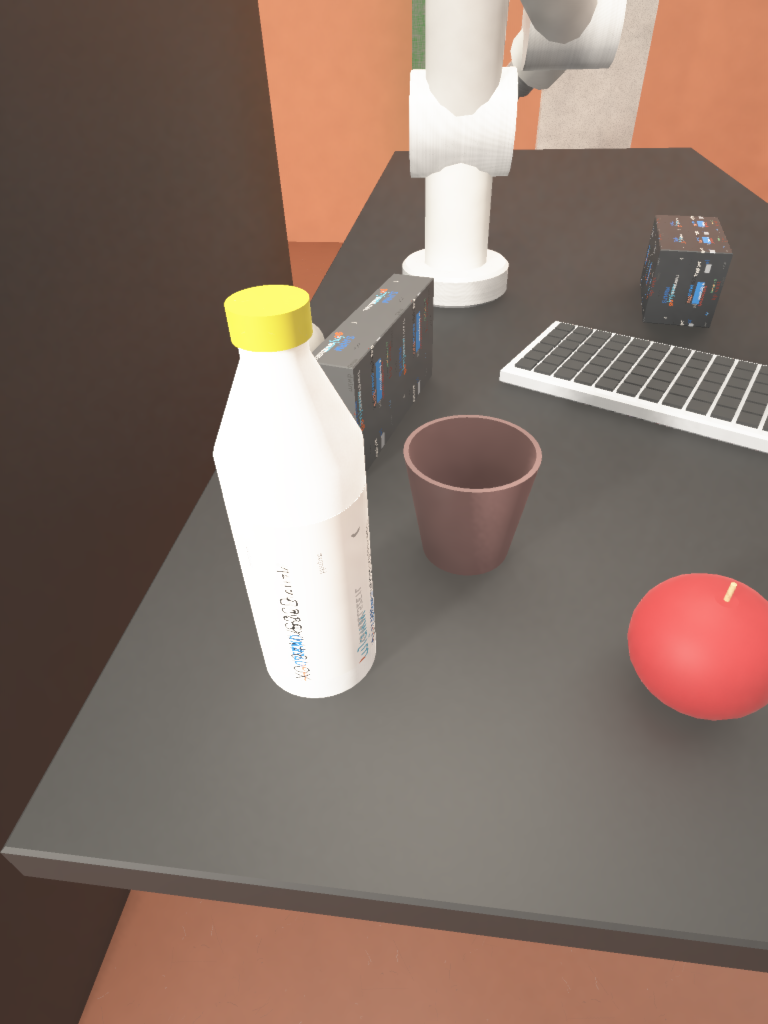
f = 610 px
Which is farther from the spot the photo was taken from, the bottle at <296, 499> or pixel <694, 27>?
A: pixel <694, 27> B: the bottle at <296, 499>
A
depth check: the box at <382, 357> vs pixel <742, 640>, which is farther
A: pixel <742, 640> B: the box at <382, 357>
B
which one closer to camera, pixel <25, 786> or the cup at <470, 462>?
A: pixel <25, 786> B: the cup at <470, 462>
B
Which one is closer up, pixel <430, 177> or pixel <338, 225>?
A: pixel <338, 225> B: pixel <430, 177>
B
Estimate the distance from the camera to pixel <603, 136>.
A: 3.072 m B: 2.005 m C: 0.854 m D: 1.308 m
B
How far does the camera sit from pixel <51, 965>?
A: 0.374 m B: 0.794 m
B
In the actual world, the bottle at <296, 499> is how far from the box at <382, 357>?
A: 0.245 m B: 0.509 m
A
